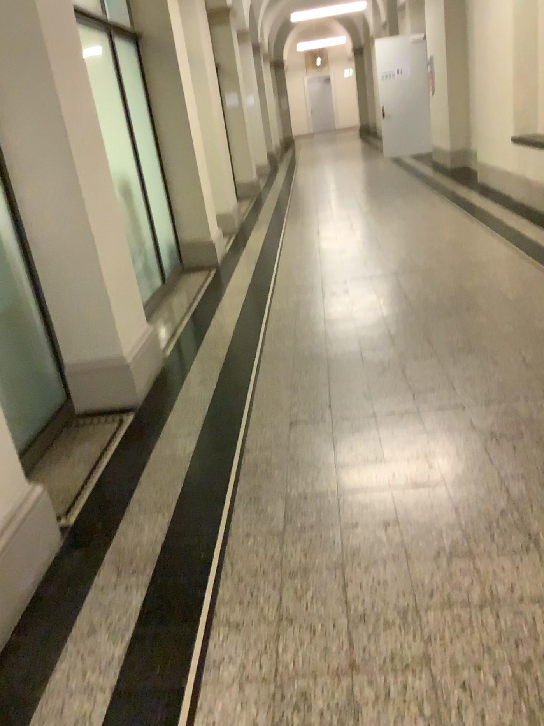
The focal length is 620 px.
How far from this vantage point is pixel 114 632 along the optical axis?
1.92 m

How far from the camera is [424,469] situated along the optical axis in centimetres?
251

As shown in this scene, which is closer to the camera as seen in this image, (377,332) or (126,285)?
(126,285)

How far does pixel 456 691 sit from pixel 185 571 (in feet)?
3.14

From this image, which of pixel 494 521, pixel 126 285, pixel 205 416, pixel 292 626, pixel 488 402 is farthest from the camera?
pixel 126 285

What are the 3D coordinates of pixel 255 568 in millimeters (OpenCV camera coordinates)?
(-57, 694, 2100)

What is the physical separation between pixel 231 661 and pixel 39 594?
0.78 metres

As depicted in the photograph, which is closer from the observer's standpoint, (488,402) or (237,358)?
(488,402)

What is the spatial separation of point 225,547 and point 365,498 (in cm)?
57

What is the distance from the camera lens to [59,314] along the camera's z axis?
3252 mm

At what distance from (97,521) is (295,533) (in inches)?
32.5

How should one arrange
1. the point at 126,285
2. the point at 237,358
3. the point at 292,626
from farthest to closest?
the point at 237,358 > the point at 126,285 > the point at 292,626

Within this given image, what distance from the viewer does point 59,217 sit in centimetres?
305

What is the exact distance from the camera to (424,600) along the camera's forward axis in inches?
72.8

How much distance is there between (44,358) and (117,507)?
1039mm

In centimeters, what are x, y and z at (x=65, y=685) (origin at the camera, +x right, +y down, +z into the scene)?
(-58, 90, 174)

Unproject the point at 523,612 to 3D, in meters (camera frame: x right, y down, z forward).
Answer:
(0.71, 0.70, 1.76)

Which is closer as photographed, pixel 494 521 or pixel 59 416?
pixel 494 521

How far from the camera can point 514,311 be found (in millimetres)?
4096

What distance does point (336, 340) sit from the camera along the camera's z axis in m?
4.07

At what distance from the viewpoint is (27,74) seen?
2.81m

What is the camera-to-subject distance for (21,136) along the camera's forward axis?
2912 mm

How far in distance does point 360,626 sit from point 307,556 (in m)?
0.36
